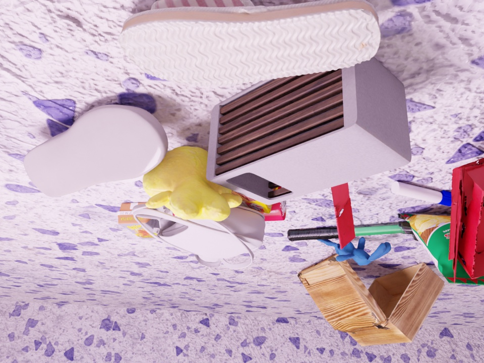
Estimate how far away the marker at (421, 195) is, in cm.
87.2
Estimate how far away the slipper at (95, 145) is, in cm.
70.4
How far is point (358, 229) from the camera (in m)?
1.08
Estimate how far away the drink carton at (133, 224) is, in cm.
106.4
